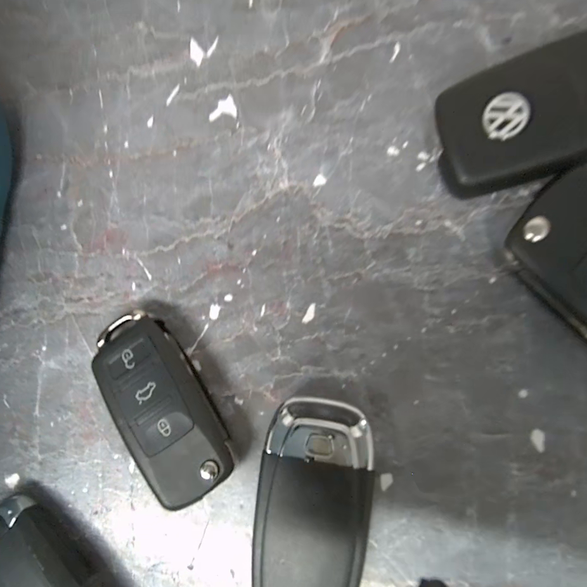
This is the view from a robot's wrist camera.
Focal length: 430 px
<question>Can you estimate how wide the black buttoned car key near (160,405) actually is?
a: 3.3 cm
b: 2.0 cm</question>
<answer>a: 3.3 cm</answer>
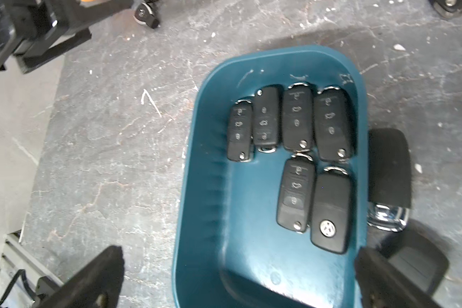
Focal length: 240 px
<question>Can you estimate how wide the black car key near (296,187) actually is?
a: 12.3 cm
b: 6.2 cm
c: 3.1 cm
d: 1.5 cm</question>
<answer>c: 3.1 cm</answer>
